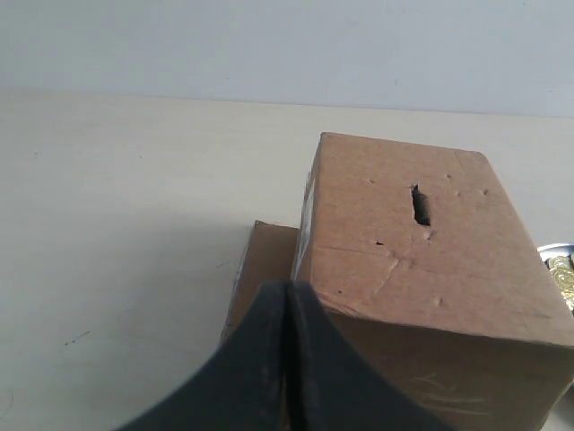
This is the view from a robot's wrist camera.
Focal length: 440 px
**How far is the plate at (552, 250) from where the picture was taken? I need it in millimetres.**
Around 415 millimetres

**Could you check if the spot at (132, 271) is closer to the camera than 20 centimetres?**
No

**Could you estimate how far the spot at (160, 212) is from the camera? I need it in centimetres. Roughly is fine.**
Around 44 centimetres

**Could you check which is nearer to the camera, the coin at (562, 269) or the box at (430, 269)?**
The box

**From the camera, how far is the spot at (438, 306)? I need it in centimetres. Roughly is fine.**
Around 22 centimetres

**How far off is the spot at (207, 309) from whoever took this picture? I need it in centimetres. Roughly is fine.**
Around 34 centimetres

